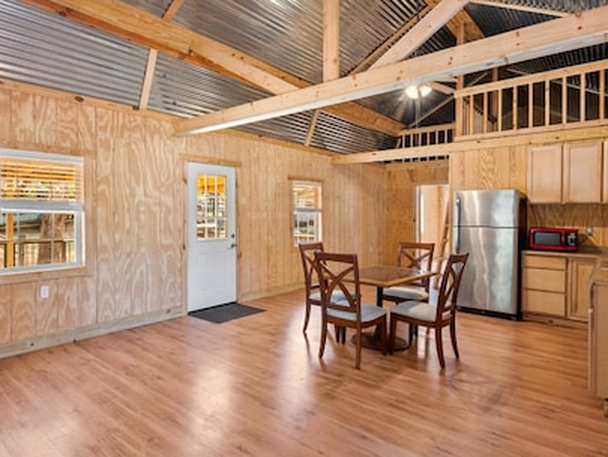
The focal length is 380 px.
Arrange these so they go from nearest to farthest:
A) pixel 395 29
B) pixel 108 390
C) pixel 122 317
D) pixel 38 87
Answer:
pixel 108 390 → pixel 38 87 → pixel 122 317 → pixel 395 29

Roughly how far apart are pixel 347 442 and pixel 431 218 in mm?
8811

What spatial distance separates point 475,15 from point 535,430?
5.50m

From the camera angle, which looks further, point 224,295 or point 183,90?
point 224,295

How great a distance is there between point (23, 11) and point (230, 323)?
3.74 m

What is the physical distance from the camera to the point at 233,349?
3714mm

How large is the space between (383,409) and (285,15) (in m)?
4.06

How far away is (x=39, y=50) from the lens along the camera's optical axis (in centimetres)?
315

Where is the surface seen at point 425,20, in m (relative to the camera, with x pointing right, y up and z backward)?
(0.91, 1.60, -3.01)

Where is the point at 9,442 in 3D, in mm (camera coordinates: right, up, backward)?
(-1751, -1269, -2045)

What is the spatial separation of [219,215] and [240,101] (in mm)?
1665

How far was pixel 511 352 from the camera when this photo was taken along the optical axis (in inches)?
155

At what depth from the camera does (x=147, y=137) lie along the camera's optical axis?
14.4ft

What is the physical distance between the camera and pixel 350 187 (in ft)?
26.9

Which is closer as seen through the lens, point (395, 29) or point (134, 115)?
point (134, 115)

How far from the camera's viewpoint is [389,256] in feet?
30.7

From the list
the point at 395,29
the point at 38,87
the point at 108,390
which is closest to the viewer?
the point at 108,390

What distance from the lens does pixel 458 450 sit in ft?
7.51

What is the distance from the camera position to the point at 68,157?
146 inches

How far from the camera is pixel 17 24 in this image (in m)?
2.88

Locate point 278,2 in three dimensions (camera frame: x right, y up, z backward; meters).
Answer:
(-0.30, 2.47, -4.05)

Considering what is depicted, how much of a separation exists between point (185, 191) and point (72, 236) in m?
1.51
